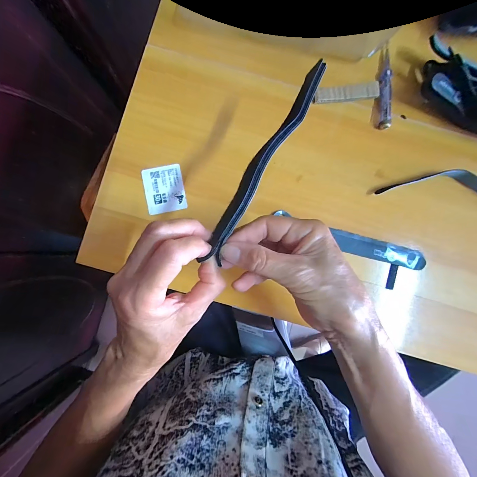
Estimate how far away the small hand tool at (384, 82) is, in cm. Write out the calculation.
Edge pixels: (385, 46), (384, 130)
Real size across the line of sight ≈ 11.0 cm
Size in the image = √((385 - 384)² + (130 - 46)²) = 84 px
Focal length ≈ 250 px
Depth = focal length · real size / size in the image = 250 · 11.0 / 84 = 32.7 cm
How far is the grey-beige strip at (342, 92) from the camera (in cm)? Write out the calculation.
Edge pixels: (314, 96), (379, 89)
Real size across the line of sight ≈ 8.8 cm
Size in the image = √((379 - 314)² + (96 - 89)²) = 65 px
Depth = focal length · real size / size in the image = 250 · 8.8 / 65 = 33.8 cm
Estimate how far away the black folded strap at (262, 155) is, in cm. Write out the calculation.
Edge pixels: (322, 59), (210, 258)
Real size across the line of sight ≈ 18.9 cm
Size in the image = √((322 - 210)² + (258 - 59)²) = 228 px
Depth = focal length · real size / size in the image = 250 · 18.9 / 228 = 20.7 cm
